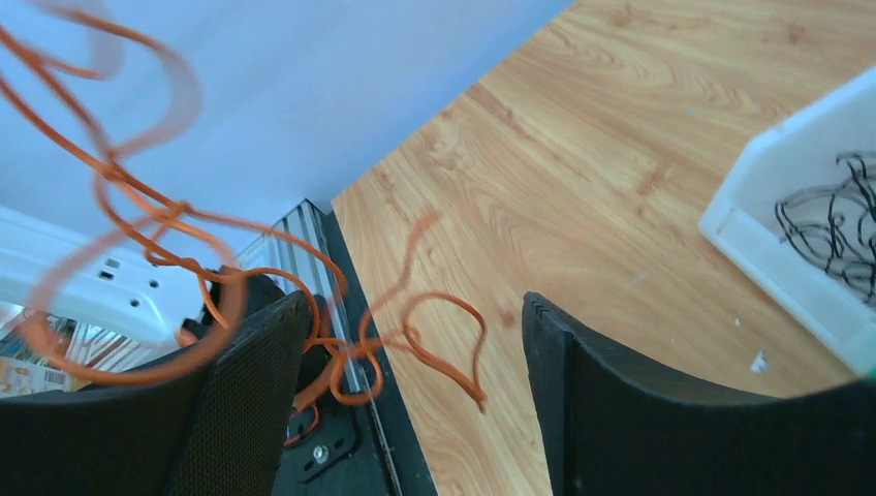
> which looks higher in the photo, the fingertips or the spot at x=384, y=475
The fingertips are higher in the photo.
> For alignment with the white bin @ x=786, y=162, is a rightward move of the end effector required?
Yes
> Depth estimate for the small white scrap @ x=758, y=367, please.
Approximately 26.5 centimeters.
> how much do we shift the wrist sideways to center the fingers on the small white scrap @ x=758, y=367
Roughly 20.2 centimeters right.
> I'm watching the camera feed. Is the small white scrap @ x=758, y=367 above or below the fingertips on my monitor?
In the photo, the small white scrap @ x=758, y=367 is below the fingertips.
